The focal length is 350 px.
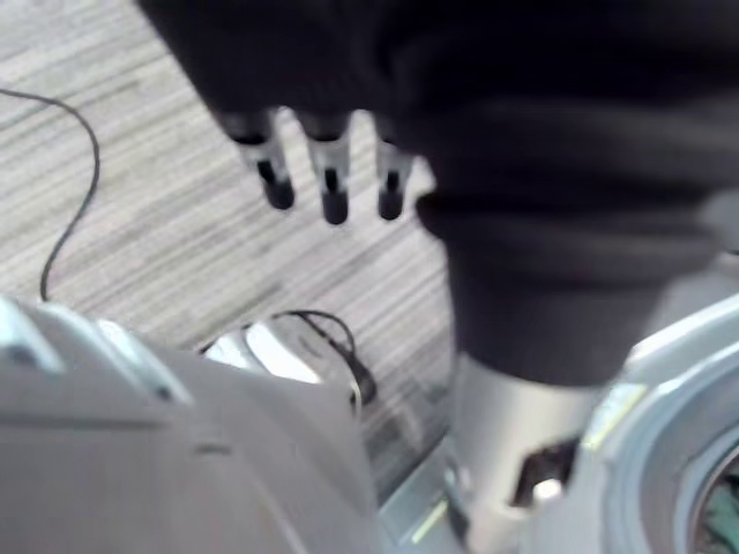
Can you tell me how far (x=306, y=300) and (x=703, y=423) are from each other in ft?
1.619

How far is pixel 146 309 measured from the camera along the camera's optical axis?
0.518 meters

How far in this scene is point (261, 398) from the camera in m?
0.134

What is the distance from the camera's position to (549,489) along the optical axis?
7.0 centimetres

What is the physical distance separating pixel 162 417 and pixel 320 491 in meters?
0.072

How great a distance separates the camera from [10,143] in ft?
1.707

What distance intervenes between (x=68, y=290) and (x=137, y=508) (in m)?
0.602

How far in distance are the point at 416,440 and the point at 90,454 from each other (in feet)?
1.813

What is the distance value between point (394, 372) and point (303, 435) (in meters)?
0.435

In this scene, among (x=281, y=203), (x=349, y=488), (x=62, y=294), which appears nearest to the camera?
(x=349, y=488)

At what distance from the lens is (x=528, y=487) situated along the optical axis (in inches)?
2.78

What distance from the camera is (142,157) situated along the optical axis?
0.559 m

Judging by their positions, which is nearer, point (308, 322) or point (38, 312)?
point (38, 312)

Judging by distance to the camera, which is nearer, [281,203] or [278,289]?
[281,203]

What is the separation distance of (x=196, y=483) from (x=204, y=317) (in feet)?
1.663

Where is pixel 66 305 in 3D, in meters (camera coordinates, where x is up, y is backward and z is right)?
(-0.028, -0.498, -0.447)

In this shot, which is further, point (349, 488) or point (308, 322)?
point (308, 322)

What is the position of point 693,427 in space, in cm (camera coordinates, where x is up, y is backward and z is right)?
(-12.8, -31.5, 28.3)

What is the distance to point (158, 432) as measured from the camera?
0.250ft

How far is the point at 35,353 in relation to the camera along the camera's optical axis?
0.063 metres

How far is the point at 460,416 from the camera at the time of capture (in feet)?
0.253

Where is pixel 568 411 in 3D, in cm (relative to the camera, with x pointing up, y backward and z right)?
(-2.2, -6.1, 3.3)

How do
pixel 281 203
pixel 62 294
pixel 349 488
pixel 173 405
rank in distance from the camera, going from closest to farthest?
pixel 173 405 → pixel 349 488 → pixel 281 203 → pixel 62 294
